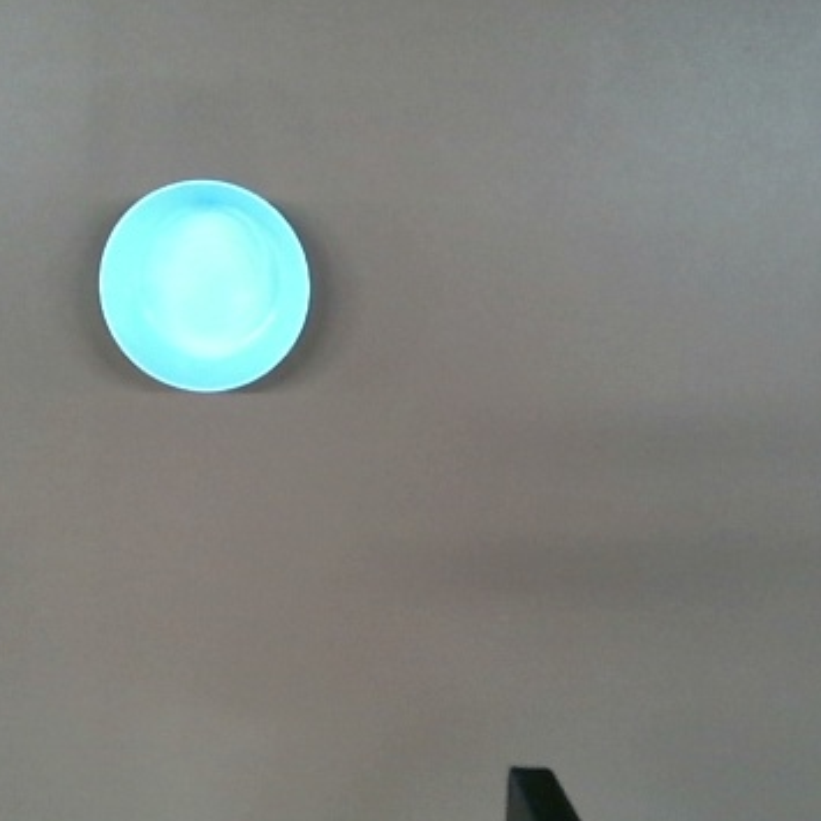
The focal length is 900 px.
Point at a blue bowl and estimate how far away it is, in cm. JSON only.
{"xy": [206, 287], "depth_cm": 55.3}
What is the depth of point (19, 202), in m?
0.537
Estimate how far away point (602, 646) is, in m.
0.630
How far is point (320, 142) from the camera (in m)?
0.536
